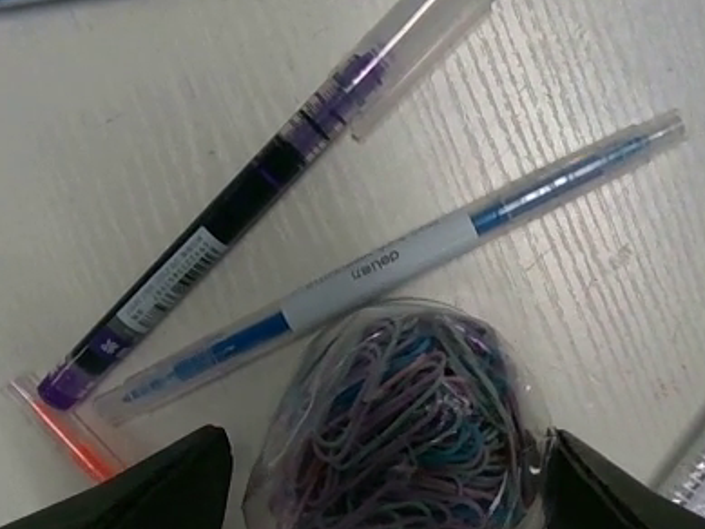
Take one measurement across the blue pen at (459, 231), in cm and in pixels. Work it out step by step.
Real size ~ 15.6 cm
Opposite edges: (101, 414), (680, 119)
Size in pixels = sqrt((680 - 101)**2 + (414 - 119)**2) = 650 px
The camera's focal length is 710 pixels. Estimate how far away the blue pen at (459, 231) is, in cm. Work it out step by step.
Depth = focal length * real size / size in pixels = 710 * 15.6 / 650 = 17.0 cm
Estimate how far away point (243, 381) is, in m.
0.175
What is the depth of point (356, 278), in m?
0.168
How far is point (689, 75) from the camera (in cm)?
16.2
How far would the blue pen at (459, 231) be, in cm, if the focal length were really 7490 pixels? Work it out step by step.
Depth = focal length * real size / size in pixels = 7490 * 15.6 / 650 = 179.8 cm
